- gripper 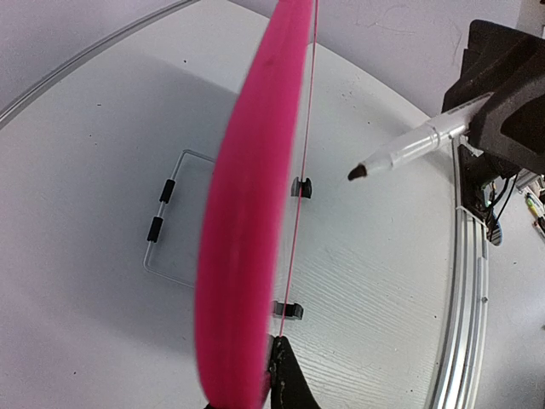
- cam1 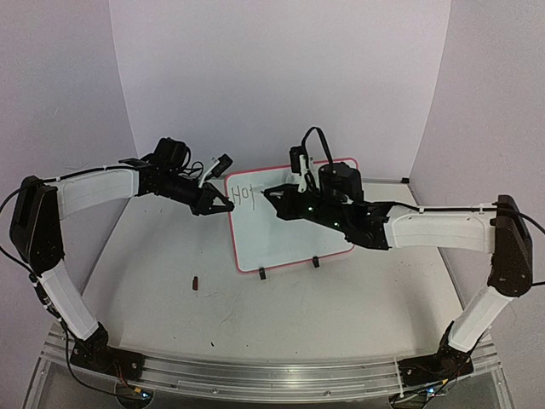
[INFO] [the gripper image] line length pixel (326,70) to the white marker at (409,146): 55.4 cm
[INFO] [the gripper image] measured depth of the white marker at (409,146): 7.7 cm
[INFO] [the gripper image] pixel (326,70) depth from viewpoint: 56.0 cm
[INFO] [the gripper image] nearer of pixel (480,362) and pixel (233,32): Pixel (480,362)
